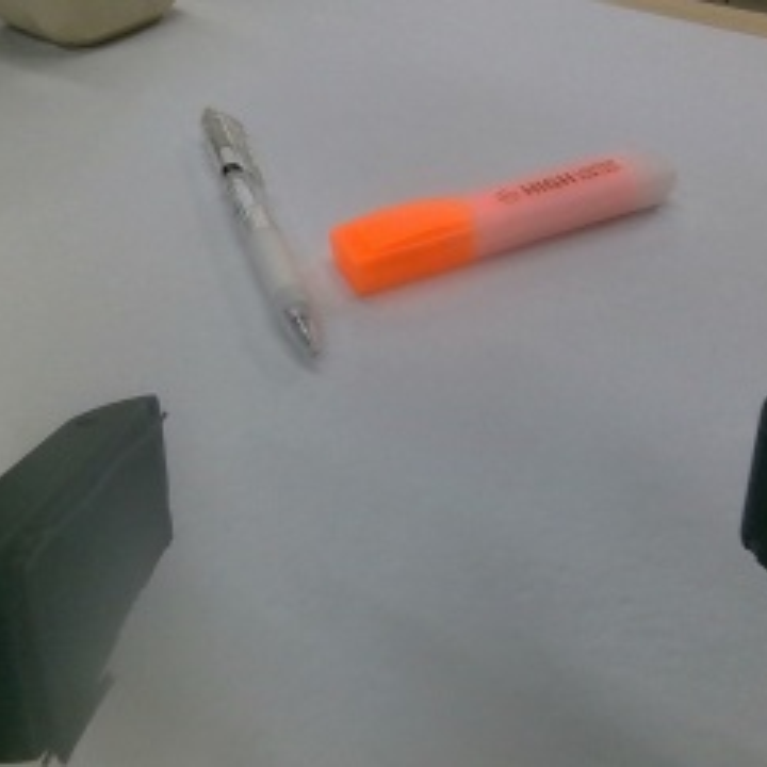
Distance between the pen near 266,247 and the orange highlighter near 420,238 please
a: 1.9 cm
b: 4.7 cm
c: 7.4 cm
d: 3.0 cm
b
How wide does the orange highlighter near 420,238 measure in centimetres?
2.1 cm
